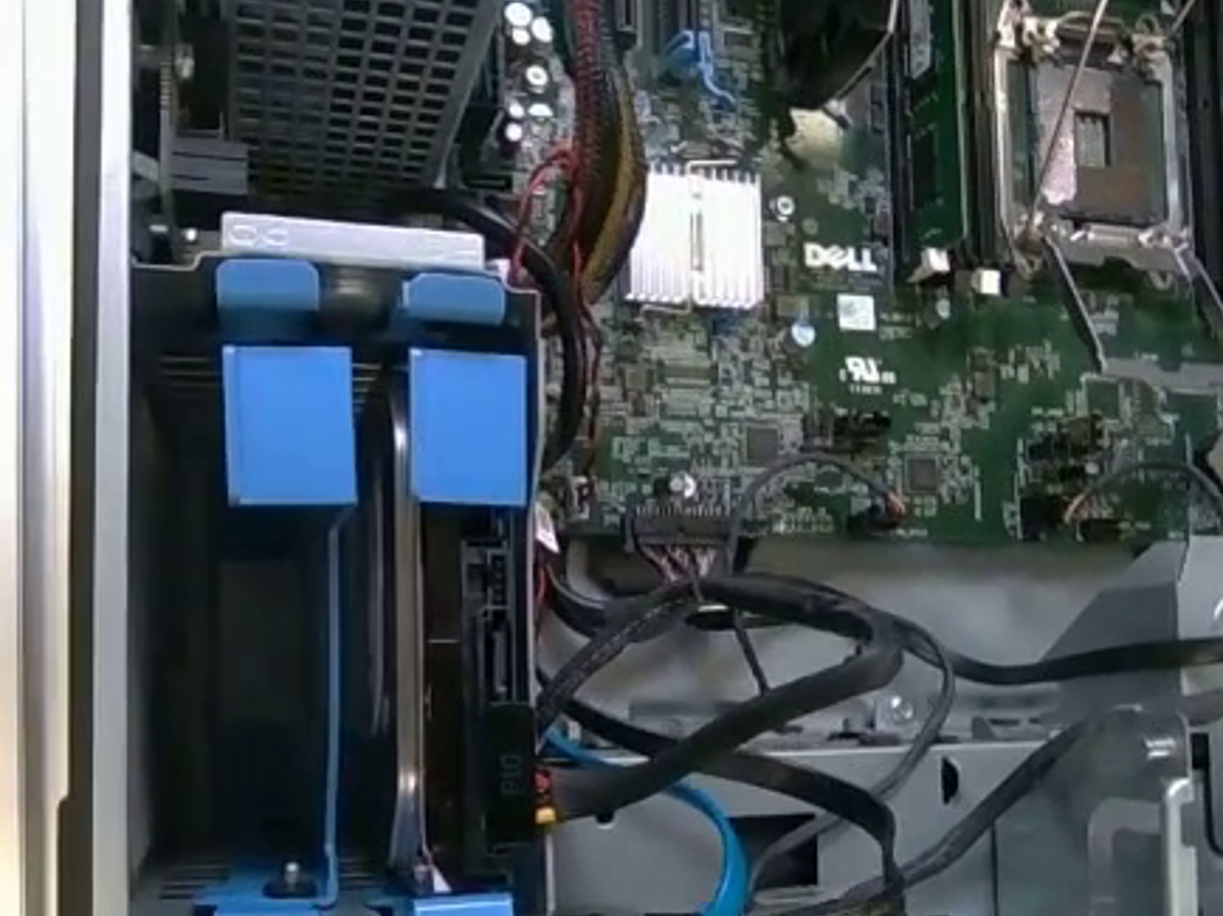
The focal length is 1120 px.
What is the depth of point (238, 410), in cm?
17.9
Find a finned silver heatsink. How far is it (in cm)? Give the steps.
Pixel: (697, 255)
Edges: (696, 170), (696, 305)
Apparent size = 305 - 170 = 135 px
Real size ≈ 4.3 cm
Distance = focal length × real size / apparent size = 1120 × 4.3 / 135 = 35.7 cm
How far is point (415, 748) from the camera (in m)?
0.189
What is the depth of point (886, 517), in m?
0.348
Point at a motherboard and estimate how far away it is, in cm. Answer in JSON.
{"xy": [849, 286], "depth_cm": 36.3}
